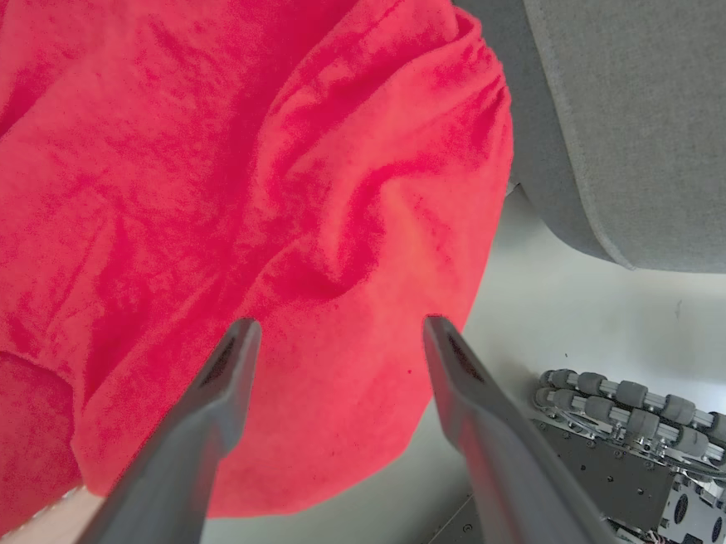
Distance of the point at <679, 96> from camera < 600 millimeters? yes
Estimate the distance from the camera to the point at <542, 171>. I need it in millimeters. It's about 334 millimeters away.
Camera-to-point at <585, 165> range in millimeters? About 302 millimeters.
In terms of distance to the camera, which is greater: the point at <650, 255> or the point at <637, 109>? The point at <650, 255> is more distant.
How far off is the point at <679, 96> from the point at <524, 55> in millimeters? Roughly 97 millimeters in a straight line.
